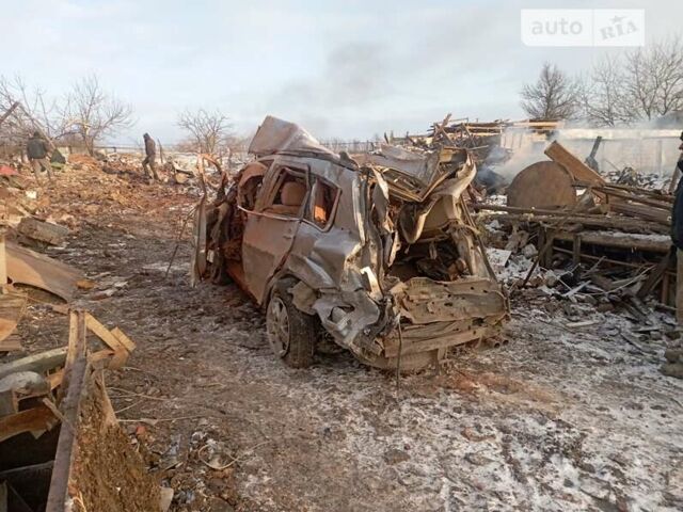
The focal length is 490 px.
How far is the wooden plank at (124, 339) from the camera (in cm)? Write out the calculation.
Edges: (112, 328), (134, 350)
True span ≈ 21.9 cm
Span in pixels = sqrt((134 - 112)^2 + (350 - 328)^2) = 31 px
Distance from the camera = focal length * true span / span in pixels = 490 * 21.9 / 31 = 346.2 cm
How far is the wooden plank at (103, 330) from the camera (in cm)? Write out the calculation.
Edges: (85, 314), (123, 347)
True span ≈ 34.4 cm
Span in pixels = sqrt((123 - 85)^2 + (347 - 314)^2) = 50 px
Distance from the camera = focal length * true span / span in pixels = 490 * 34.4 / 50 = 337.1 cm
